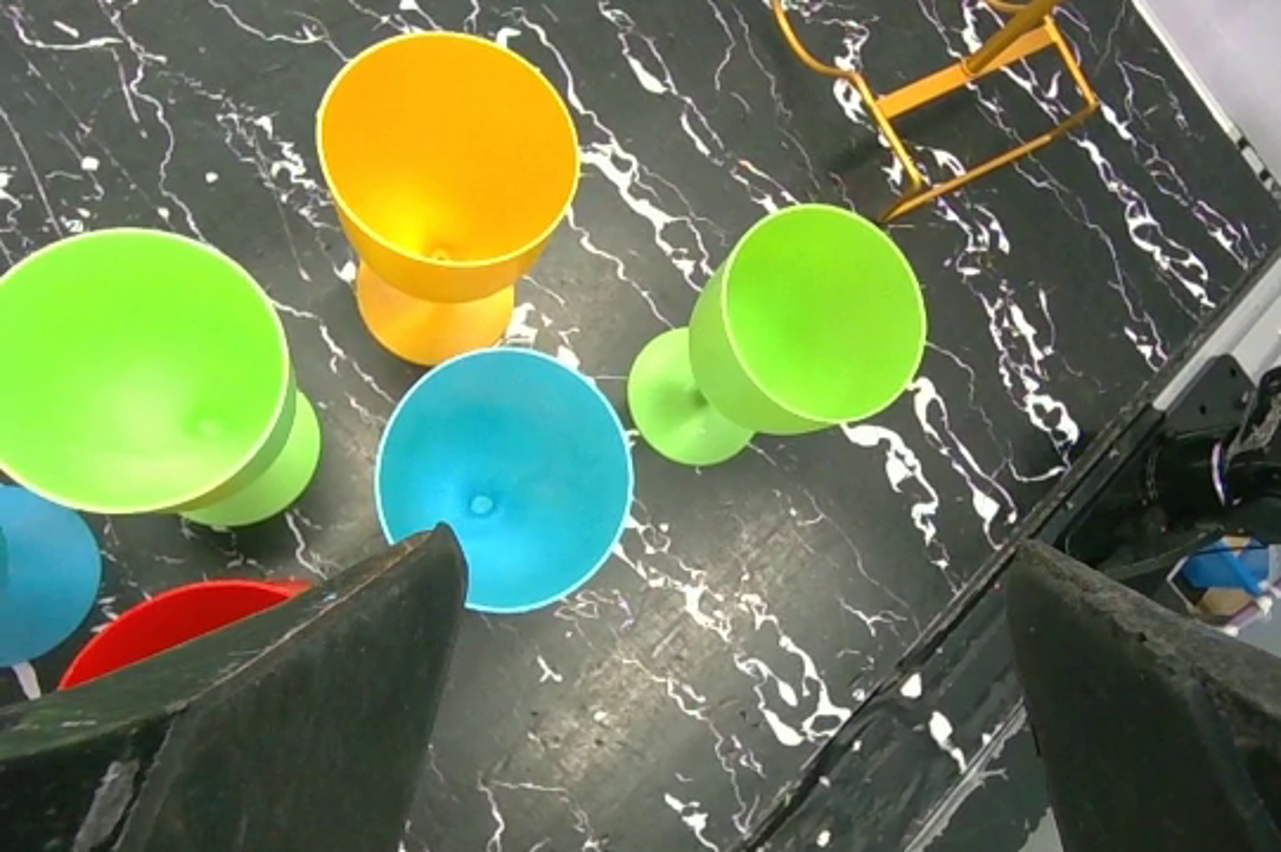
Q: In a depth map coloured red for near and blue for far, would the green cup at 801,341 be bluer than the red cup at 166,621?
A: Yes.
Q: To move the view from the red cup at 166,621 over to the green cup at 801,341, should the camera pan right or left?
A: Right.
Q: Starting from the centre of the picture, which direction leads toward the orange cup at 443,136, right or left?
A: Left.
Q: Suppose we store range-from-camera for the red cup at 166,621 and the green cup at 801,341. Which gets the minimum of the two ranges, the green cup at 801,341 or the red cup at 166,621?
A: The red cup.
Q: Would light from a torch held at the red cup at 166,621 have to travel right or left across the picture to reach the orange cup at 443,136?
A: Right.
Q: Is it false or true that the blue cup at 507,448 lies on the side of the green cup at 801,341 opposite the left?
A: False.
